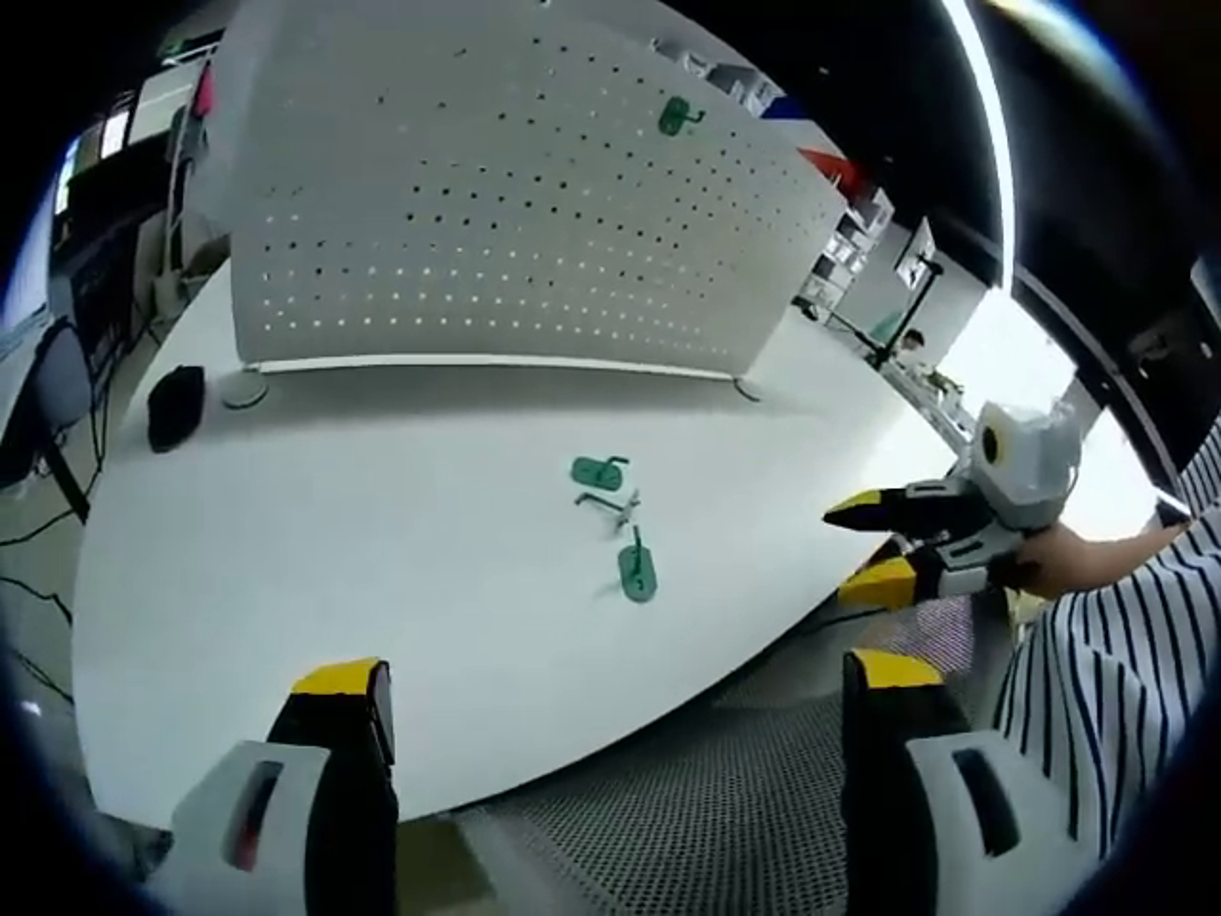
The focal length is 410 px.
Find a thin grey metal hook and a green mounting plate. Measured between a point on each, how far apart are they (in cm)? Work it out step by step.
Thin grey metal hook: at (622, 512), depth ≈ 32.4 cm
Green mounting plate: at (598, 470), depth ≈ 35.2 cm
Gap in the image plane ≈ 4.0 cm
Depth gap = 35.2 - 32.4 = 2.8 cm
Distance = sqrt(gap in the image plane^2 + depth gap^2) = sqrt(4.0^2 + 2.8^2) = 4.9 cm
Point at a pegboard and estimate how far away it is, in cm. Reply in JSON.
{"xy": [477, 210], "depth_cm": 28.4}
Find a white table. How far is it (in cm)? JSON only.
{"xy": [289, 573], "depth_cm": 18.6}
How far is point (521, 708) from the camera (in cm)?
19.7
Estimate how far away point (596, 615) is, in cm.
26.0
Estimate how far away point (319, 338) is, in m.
0.29
